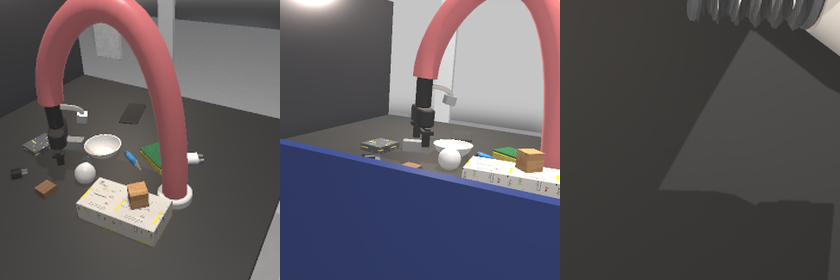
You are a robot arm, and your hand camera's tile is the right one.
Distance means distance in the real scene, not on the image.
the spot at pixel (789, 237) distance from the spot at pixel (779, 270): 0.01 m
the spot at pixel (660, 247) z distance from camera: 0.17 m
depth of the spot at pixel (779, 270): 0.18 m
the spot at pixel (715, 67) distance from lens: 0.16 m
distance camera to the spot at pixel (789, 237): 0.18 m
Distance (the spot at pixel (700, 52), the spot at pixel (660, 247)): 0.06 m
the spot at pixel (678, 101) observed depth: 0.16 m
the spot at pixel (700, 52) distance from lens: 0.16 m
